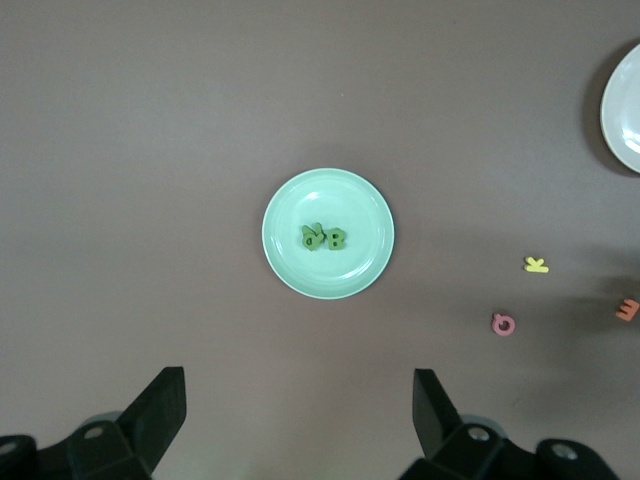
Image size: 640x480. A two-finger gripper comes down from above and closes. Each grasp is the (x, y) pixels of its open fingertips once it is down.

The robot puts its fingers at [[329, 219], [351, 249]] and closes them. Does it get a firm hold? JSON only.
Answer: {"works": true}

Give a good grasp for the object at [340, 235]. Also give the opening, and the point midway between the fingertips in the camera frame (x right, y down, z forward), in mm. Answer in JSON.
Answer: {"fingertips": [[321, 237], [350, 237]], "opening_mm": 45, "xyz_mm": [20, -11, 606]}

